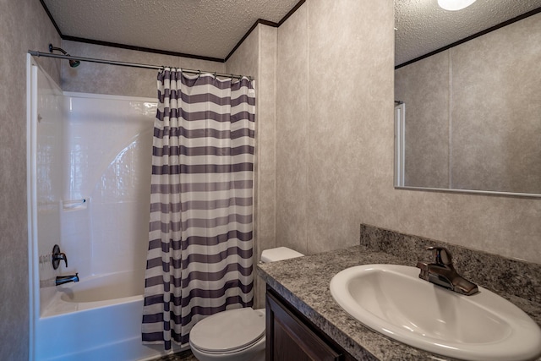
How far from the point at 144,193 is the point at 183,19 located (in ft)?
5.10

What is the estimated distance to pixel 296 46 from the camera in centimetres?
174

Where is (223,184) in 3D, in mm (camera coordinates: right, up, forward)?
(-342, -31, 1847)

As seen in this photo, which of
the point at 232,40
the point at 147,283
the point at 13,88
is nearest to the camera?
the point at 13,88

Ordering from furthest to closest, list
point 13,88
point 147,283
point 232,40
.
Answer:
point 232,40 → point 147,283 → point 13,88

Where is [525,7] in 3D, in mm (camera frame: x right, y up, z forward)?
(740, 503, 734)

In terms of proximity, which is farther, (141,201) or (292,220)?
(141,201)

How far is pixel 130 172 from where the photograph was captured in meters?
2.40

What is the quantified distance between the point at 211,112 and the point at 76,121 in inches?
52.3

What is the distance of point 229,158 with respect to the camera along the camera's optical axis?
1864 millimetres

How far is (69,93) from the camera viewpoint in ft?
6.98

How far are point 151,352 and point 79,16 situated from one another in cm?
252

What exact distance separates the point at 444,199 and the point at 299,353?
2.35 ft

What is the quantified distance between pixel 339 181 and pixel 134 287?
2176 mm

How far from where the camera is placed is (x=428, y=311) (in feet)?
2.51

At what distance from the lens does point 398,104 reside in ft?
3.51

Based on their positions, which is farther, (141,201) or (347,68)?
(141,201)

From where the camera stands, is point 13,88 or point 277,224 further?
point 277,224

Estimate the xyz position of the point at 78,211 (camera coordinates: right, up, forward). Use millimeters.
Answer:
(-1679, -273, 2209)

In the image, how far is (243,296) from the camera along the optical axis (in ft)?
6.32

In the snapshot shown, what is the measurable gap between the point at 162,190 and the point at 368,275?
1382mm

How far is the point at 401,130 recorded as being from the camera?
107cm

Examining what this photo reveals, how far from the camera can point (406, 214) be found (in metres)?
1.04
